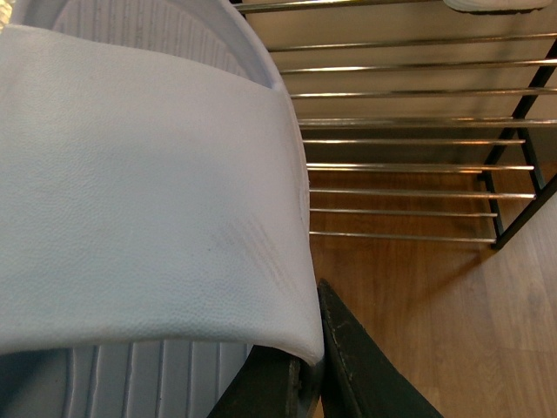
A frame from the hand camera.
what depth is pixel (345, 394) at 2.4 in.
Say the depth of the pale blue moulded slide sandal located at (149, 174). 2.6 in.
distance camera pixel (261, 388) 2.3 in.
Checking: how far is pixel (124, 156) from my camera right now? 2.6 in.
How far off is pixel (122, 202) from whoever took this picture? 2.5 in.
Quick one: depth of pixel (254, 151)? 3.2 in.
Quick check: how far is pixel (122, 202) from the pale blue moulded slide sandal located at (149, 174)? 0.3 in.
